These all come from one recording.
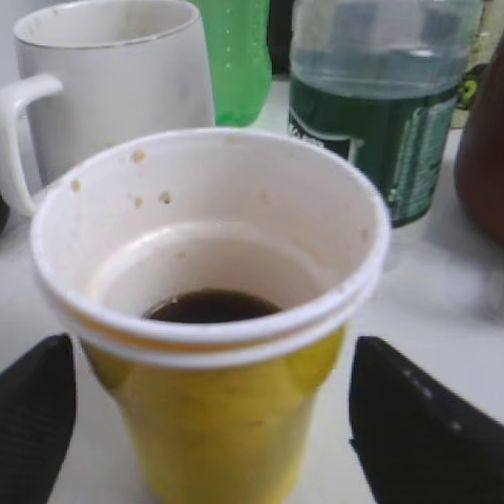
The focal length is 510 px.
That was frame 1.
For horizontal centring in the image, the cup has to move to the right.
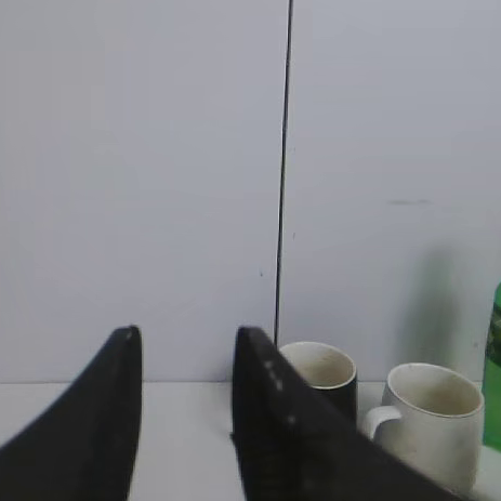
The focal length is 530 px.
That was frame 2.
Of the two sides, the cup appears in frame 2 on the right.
